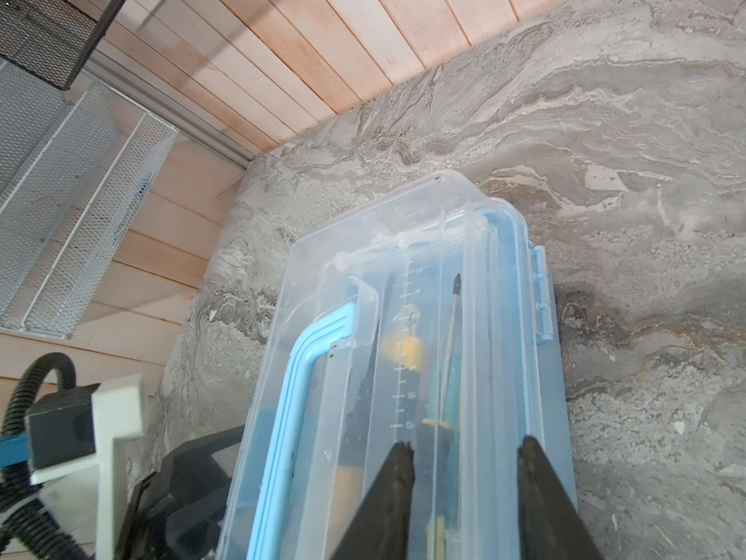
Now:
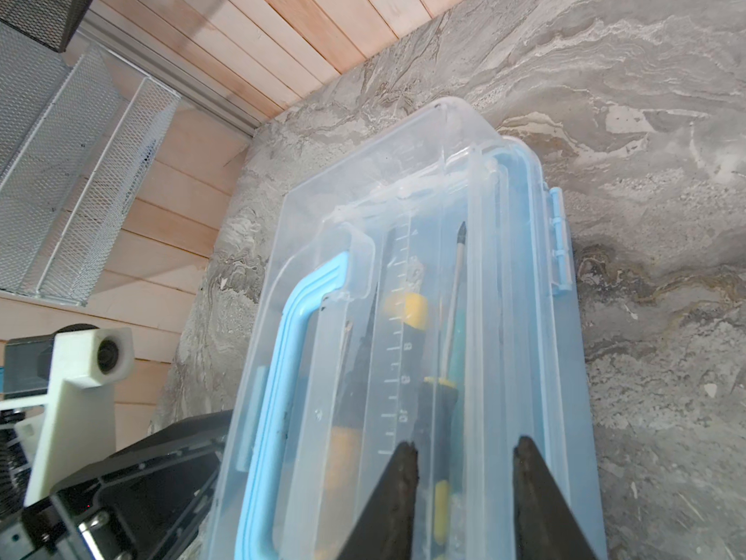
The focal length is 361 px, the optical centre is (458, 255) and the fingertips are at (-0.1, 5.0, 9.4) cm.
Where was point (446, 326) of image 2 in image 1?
[441, 367]
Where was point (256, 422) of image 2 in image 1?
[264, 461]
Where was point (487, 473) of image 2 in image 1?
[480, 508]
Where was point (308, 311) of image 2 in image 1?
[314, 356]
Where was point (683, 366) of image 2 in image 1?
[655, 405]
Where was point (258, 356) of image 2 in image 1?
[265, 398]
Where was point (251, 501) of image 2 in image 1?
[258, 539]
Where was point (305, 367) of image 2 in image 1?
[313, 409]
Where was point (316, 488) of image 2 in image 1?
[322, 525]
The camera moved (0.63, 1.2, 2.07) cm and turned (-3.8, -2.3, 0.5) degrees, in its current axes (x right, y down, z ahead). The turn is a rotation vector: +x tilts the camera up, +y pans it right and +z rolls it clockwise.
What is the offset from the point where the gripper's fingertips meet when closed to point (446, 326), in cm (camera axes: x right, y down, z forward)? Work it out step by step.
In image 1: (441, 367)
Lens distortion: small, but non-square pixels can throw off triangulation
Depth by eye ≈ 13.1 cm
Right of the camera ≈ -0.4 cm
Down from the camera ≈ 2.4 cm
From the fingertips = (right, down, depth) - fingertips = (-0.4, 2.4, 13.1) - (-0.1, 5.0, 9.4) = (-0.3, -2.6, 3.7) cm
Would the fingertips close on that exact spot? no
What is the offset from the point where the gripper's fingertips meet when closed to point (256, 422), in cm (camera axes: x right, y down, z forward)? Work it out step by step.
In image 1: (264, 461)
Lens distortion: small
Corrected for the turn = (264, 461) rotated by (3.8, 2.3, -0.5) degrees = (290, 428)
Parallax in x = 290 - 256 = 34 px
Pixels from centre = 290 - 458 = -168 px
Depth = (focal length · move right - pixels from centre · move ahead) / parallax = (361 · 0.63 - (-168) · 2.07) / 34 = (227.43 - (-347.76)) / 34 = 575.19 / 34 = 16.9 cm
Right of the camera ≈ -9.4 cm
Down from the camera ≈ 7.3 cm
From the fingertips = (right, down, depth) - fingertips = (-9.4, 7.3, 16.9) - (-0.1, 5.0, 9.4) = (-9.3, 2.3, 7.5) cm
Would the fingertips close on that exact spot? no
